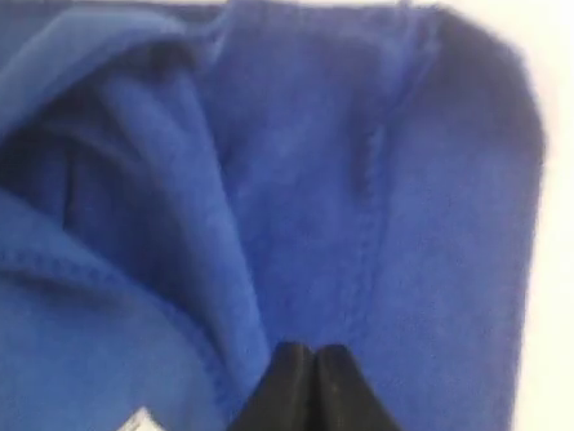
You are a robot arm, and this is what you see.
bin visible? no
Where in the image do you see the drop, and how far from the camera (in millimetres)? I don't see the drop anywhere in the frame.
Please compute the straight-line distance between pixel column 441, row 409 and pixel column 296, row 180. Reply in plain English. I get 78 mm.
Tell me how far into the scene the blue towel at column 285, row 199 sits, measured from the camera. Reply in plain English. It's roughly 189 mm from the lens.
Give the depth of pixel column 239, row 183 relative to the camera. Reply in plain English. The camera is 189 mm from pixel column 239, row 183.
